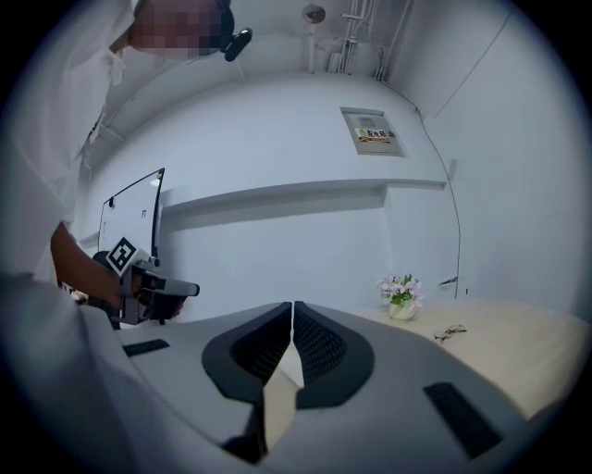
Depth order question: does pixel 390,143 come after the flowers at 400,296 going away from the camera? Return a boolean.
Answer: true
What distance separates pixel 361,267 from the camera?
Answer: It's about 93.2 cm away.
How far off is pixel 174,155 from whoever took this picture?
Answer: Somewhere near 94.0 cm.
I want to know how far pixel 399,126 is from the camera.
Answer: Roughly 93.1 cm.
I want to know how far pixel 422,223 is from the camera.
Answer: It's roughly 84.5 cm from the lens.
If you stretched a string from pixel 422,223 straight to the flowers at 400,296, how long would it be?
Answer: 77.0 cm
